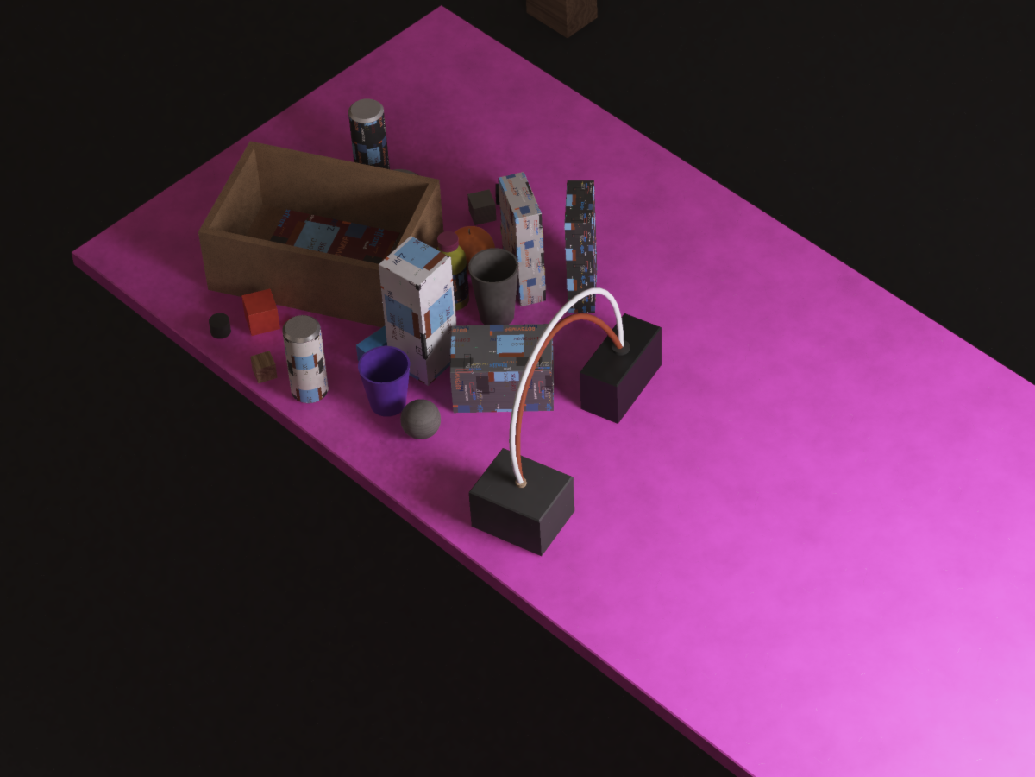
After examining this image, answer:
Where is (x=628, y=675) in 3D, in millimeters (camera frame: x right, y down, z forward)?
(145, 375, 3916)

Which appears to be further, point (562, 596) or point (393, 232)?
point (393, 232)

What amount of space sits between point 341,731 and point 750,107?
1.647 m

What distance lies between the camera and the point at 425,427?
417.2 cm

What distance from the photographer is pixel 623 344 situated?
13.764 feet

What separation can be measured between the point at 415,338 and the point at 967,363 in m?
0.786

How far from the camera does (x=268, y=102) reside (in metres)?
5.919

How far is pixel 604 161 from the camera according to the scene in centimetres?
457.5

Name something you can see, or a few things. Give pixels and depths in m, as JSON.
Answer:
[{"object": "block", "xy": [260, 312], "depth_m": 4.331}]

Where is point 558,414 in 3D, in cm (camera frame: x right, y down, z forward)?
(5.8, 3.7, 423.0)

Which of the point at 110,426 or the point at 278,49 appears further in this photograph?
the point at 278,49

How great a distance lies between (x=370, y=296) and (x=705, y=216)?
537mm

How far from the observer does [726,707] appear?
3875 mm

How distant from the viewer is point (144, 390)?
540.9 centimetres

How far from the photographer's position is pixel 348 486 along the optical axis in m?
5.235

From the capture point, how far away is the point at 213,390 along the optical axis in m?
5.402

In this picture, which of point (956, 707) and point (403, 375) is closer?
point (956, 707)

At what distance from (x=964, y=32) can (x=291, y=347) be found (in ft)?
7.400
